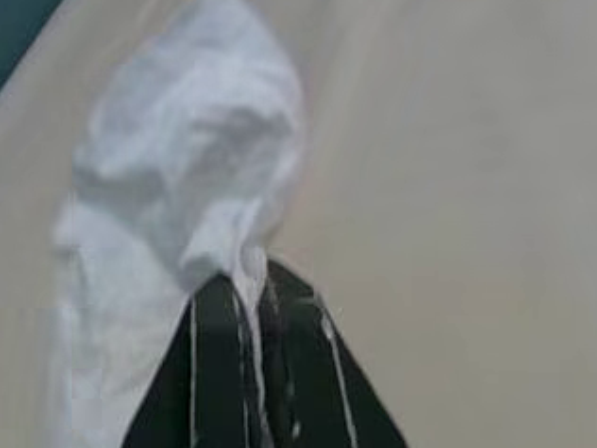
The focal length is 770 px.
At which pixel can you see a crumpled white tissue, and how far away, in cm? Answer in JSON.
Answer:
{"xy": [180, 148], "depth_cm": 11.7}

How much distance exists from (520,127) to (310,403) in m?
0.23

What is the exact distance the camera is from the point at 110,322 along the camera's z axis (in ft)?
0.38

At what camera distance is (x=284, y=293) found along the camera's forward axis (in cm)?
9.7

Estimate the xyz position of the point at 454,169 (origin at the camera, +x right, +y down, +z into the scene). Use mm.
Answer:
(55, -20, 283)

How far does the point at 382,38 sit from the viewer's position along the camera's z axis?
1.162 ft

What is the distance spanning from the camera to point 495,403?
21.5 centimetres

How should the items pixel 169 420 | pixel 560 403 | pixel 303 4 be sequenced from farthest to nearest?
pixel 303 4 → pixel 560 403 → pixel 169 420

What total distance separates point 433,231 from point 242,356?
0.19 meters

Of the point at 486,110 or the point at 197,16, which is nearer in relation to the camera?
the point at 197,16

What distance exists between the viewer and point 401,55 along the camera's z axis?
0.34 m

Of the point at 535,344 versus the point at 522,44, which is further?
the point at 522,44

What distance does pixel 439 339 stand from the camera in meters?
0.23

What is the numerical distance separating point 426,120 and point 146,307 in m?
0.21

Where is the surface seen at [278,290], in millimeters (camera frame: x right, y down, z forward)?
(-3, 8, 98)

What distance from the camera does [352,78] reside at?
343 millimetres

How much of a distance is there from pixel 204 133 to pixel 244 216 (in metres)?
0.01

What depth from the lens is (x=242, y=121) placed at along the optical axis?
0.11 m
